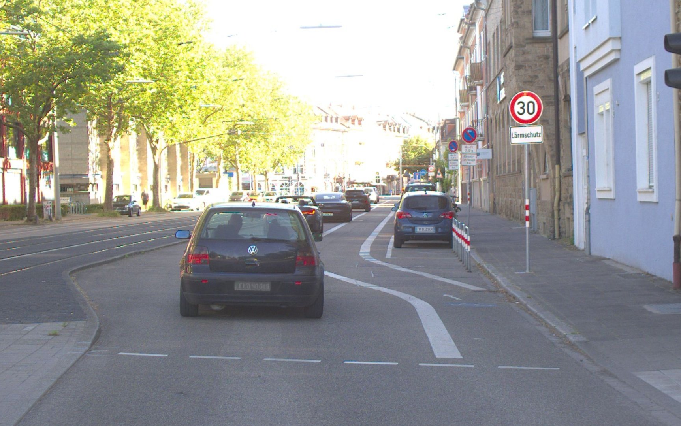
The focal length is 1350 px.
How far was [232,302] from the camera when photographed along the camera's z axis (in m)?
15.1

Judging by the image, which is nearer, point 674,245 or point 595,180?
point 674,245

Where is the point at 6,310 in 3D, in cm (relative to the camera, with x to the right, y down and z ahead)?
(-400, 115, 1622)

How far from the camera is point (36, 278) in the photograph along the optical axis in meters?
22.3

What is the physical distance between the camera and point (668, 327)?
14.9m

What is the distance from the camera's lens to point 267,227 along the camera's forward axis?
17547mm

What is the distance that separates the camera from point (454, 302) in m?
19.3

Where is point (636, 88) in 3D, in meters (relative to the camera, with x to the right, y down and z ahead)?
(5.27, -2.20, 24.04)

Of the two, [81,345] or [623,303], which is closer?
[81,345]

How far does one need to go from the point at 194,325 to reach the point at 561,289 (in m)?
7.26

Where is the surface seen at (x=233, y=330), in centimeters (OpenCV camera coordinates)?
(-118, 128, 1492)

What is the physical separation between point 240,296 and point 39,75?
52.4 meters

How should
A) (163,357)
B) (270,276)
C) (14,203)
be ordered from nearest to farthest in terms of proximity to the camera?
(163,357) < (270,276) < (14,203)

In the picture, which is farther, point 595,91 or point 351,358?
point 595,91

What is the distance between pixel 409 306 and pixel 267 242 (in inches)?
146

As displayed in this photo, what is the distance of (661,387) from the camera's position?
10998mm

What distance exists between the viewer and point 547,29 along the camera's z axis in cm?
3656

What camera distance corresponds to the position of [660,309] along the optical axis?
17.0m

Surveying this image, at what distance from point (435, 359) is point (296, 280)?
292 centimetres

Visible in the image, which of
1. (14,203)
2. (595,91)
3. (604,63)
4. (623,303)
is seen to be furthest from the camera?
(14,203)

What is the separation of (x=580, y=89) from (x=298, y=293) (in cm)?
2038

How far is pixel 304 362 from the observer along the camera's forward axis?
12.3 metres

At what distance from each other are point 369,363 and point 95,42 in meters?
55.2
